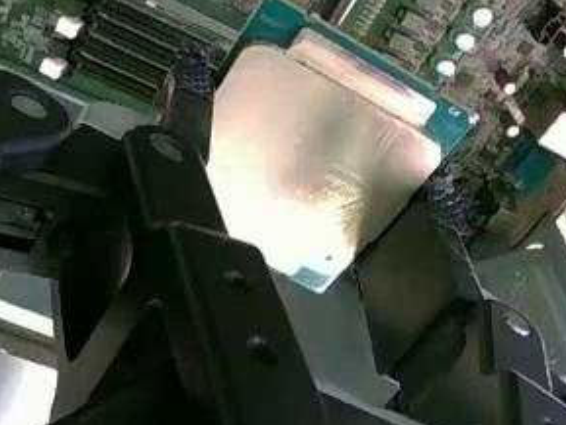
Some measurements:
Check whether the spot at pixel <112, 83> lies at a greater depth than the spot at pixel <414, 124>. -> Yes.
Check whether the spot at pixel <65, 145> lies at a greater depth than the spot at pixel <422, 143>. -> No.
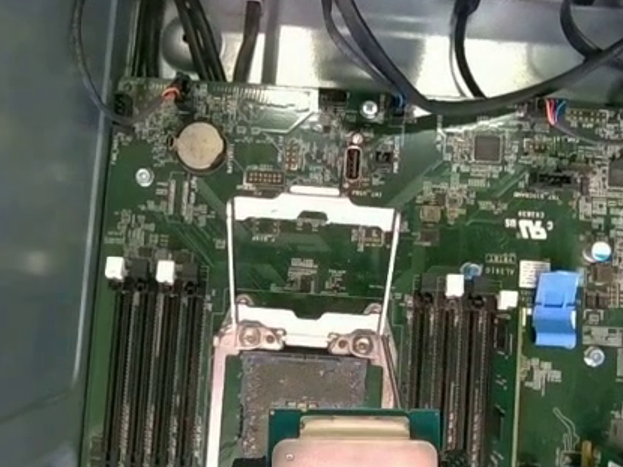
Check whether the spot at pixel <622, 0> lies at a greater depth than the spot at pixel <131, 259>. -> Yes.
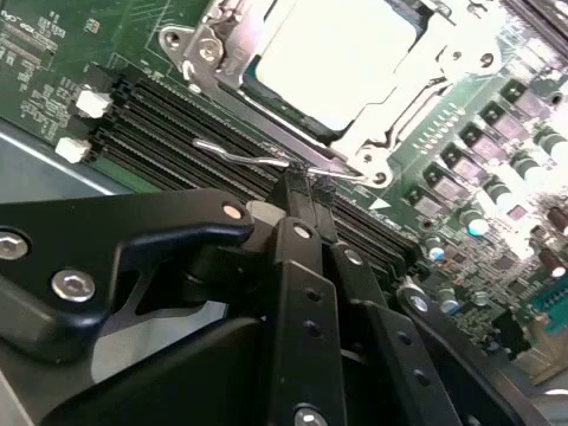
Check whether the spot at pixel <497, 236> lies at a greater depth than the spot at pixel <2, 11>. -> Yes.
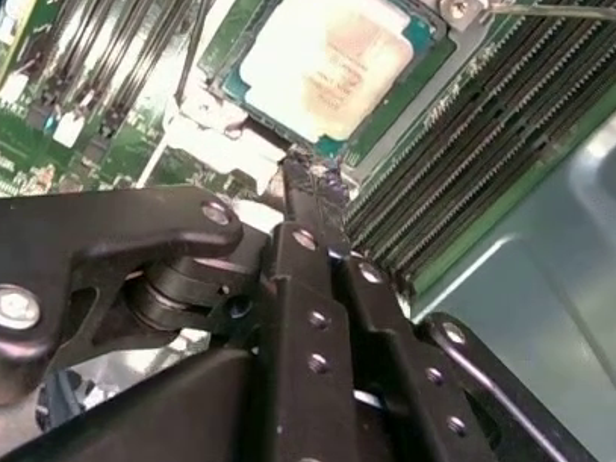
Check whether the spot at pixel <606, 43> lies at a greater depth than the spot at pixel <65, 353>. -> Yes.
